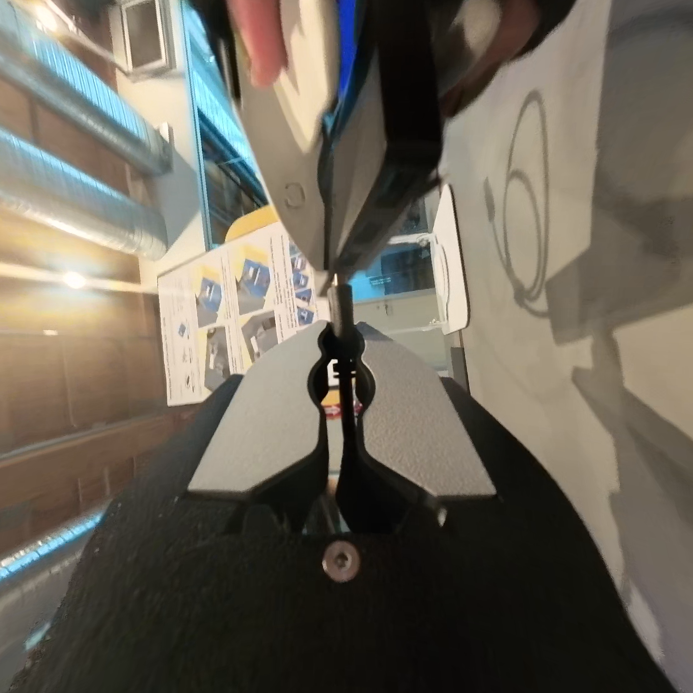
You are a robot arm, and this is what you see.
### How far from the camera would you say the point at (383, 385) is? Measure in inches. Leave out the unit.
3.6

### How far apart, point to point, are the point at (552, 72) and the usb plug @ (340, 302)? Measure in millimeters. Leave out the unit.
138

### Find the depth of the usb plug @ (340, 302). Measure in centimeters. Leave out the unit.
11.3

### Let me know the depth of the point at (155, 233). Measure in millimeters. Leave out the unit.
2781

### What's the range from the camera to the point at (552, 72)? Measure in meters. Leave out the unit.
0.136

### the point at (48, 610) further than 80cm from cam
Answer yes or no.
yes

